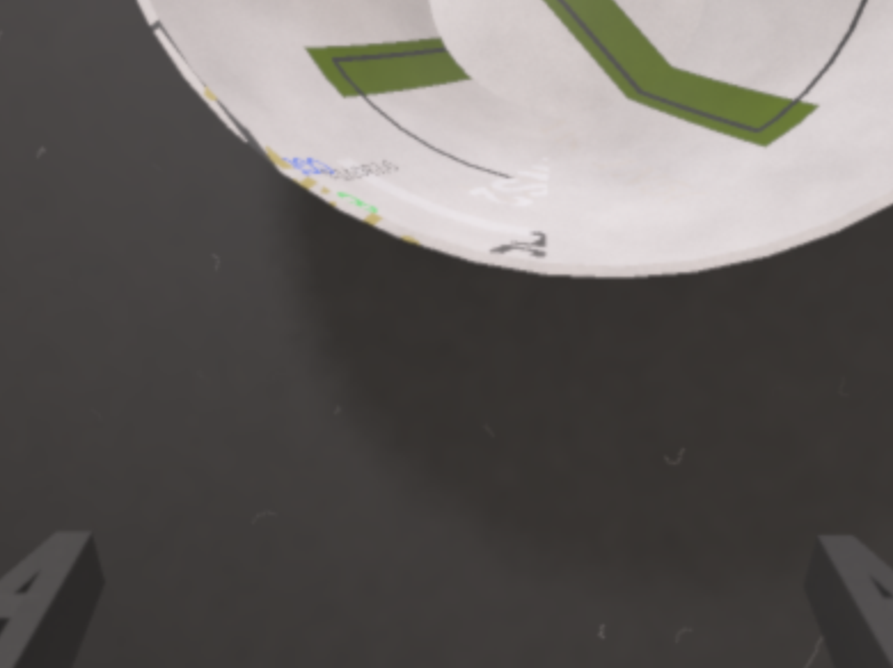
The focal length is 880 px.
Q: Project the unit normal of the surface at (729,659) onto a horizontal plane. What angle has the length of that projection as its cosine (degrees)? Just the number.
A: 90
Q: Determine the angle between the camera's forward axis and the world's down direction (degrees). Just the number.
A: 6
